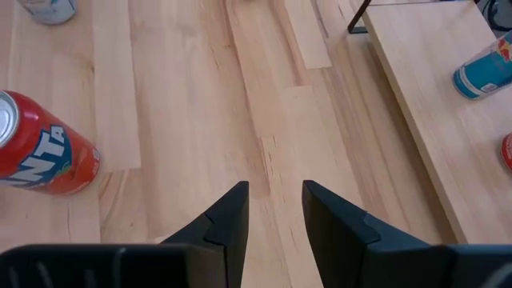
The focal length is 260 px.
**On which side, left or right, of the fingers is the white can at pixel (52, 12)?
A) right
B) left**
B

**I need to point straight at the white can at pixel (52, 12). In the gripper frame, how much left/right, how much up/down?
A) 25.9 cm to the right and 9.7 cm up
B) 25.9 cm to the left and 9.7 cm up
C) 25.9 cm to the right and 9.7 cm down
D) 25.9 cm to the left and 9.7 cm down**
B

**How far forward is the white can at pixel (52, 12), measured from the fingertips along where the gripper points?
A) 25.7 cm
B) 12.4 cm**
A

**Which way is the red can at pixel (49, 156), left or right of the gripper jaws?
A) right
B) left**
B

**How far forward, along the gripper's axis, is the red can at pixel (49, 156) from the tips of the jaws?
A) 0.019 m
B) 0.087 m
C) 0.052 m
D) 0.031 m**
B

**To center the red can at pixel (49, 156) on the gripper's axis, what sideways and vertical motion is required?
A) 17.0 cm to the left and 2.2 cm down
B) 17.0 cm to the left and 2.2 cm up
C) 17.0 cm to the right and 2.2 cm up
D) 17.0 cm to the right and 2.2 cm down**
A

